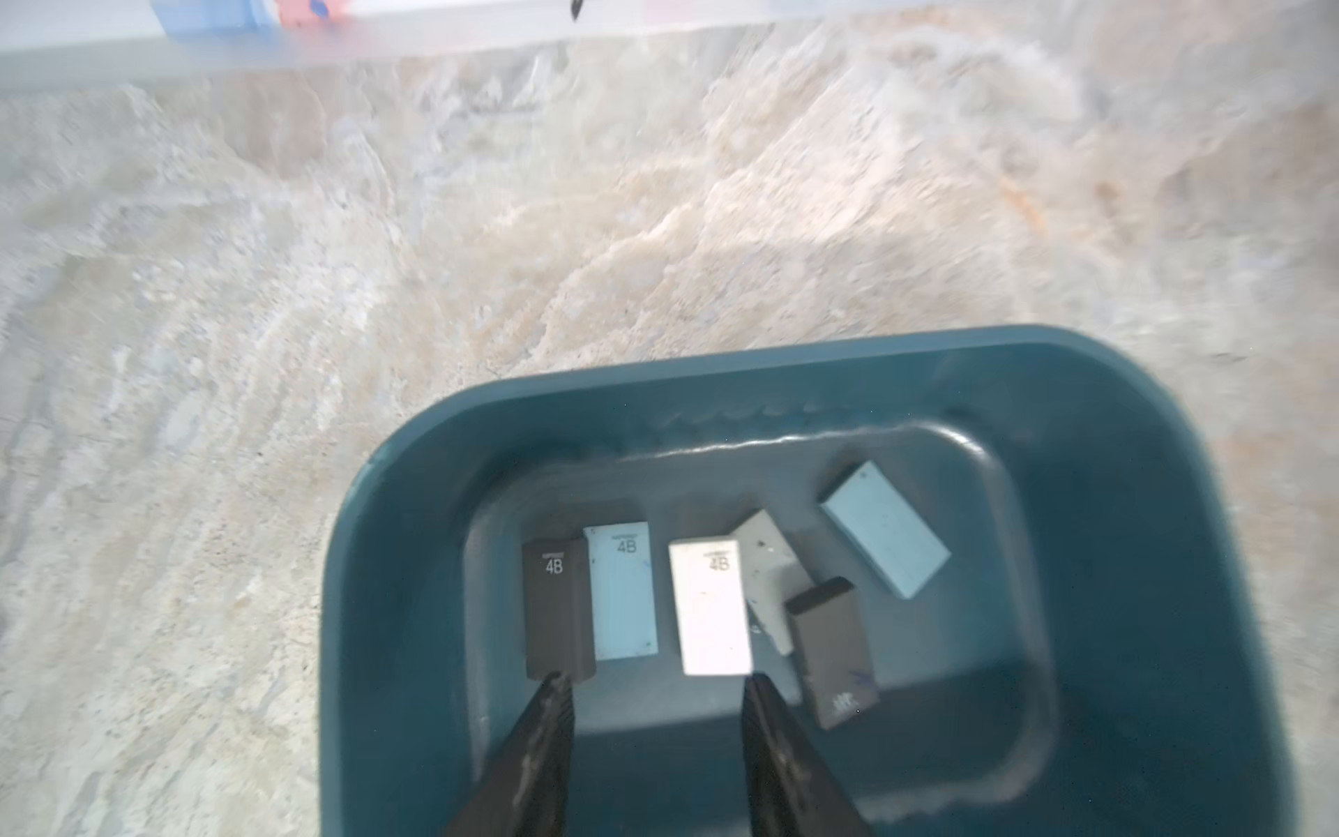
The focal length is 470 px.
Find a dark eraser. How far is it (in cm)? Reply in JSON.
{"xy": [555, 562], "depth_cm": 16.6}
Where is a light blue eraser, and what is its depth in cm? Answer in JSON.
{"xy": [872, 513], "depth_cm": 17.9}
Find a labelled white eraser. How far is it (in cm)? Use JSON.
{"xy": [704, 559], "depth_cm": 16.6}
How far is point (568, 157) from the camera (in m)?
0.209
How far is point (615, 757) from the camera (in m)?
0.171
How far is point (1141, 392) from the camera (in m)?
0.135
